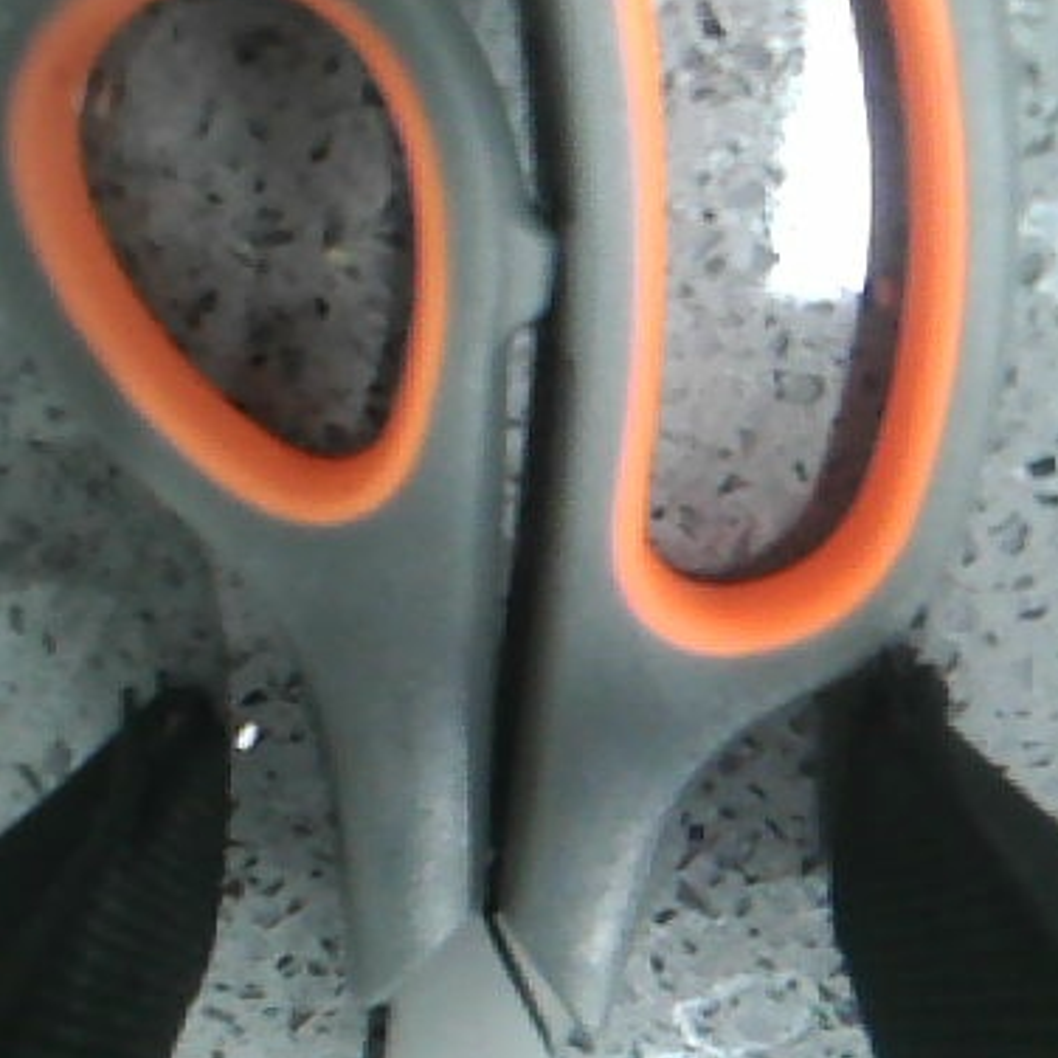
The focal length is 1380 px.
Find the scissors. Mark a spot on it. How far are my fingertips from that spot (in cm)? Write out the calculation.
Where the fingertips would meet: pixel (535, 794), depth ≈ 11.6 cm
Scissors: pixel (558, 679), depth ≈ 11.2 cm
Forward = object depth − fingertip depth = 11.2 − 11.6 = -0.4 cm
Right of the fingertips ≈ 0.2 cm
Down from the fingertips ≈ -1.0 cm
Total distance = √(forward² + right² + down²) = √((-0.4)² + 0.2² + (-1.0)²) = 1.1 cm
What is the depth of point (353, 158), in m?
0.11
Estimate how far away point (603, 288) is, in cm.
10.6
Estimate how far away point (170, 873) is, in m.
0.08
